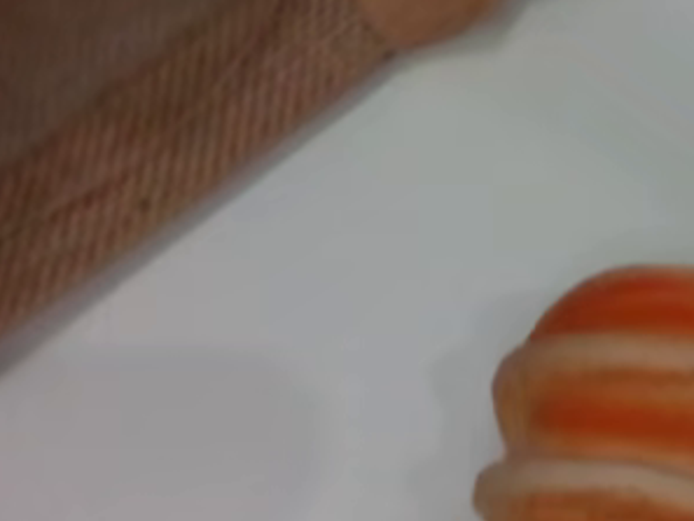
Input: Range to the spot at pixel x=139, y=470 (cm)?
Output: Looks like 23.0 cm.
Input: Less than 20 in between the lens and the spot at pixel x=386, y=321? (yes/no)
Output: Yes.
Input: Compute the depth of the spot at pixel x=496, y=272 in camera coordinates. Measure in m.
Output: It's roughly 0.245 m from the lens.
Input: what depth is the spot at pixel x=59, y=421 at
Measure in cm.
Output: Estimated at 23.5 cm.
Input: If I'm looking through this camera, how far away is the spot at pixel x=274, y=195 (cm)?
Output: Close to 25.5 cm.
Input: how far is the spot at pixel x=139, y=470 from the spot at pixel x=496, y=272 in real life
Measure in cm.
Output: Roughly 6.8 cm in a straight line.
